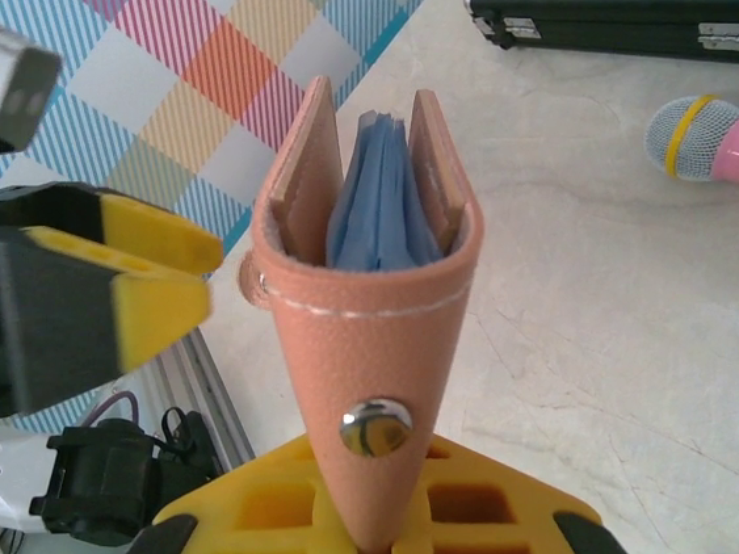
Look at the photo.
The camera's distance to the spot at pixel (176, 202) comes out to 26.3 in.
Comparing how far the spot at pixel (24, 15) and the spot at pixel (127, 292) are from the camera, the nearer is the spot at pixel (127, 292).
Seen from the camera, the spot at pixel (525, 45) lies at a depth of 18.5 in.
